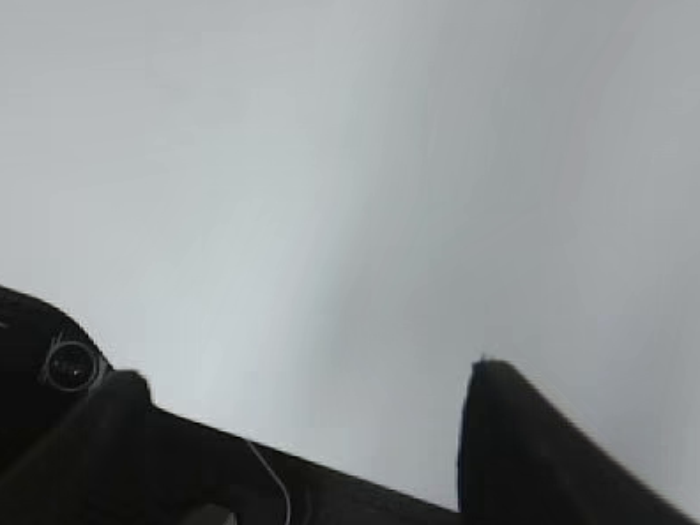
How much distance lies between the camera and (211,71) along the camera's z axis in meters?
0.313

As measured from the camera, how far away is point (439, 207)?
0.999 feet

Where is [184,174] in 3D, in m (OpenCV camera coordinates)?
(-0.060, -0.032, 0.311)

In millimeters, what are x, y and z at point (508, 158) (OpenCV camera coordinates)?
(55, -36, 304)

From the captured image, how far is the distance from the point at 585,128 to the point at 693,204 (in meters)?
0.044

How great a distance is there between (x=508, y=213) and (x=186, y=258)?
115mm

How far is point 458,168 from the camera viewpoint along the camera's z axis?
305mm

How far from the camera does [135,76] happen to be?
315mm

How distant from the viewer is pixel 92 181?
313 mm

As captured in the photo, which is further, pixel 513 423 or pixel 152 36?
pixel 152 36

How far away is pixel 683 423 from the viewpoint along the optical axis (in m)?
0.294

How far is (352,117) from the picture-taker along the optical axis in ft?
1.014

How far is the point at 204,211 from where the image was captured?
0.309 meters

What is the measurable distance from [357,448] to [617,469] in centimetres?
21.1

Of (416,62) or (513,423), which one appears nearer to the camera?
(513,423)

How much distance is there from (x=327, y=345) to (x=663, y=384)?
0.371ft

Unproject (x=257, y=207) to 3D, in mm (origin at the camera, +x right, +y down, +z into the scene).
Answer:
(-33, -20, 308)

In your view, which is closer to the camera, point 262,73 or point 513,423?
point 513,423

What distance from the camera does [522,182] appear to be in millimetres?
304

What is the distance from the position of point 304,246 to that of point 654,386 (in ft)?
0.417

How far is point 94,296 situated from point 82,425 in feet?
0.722
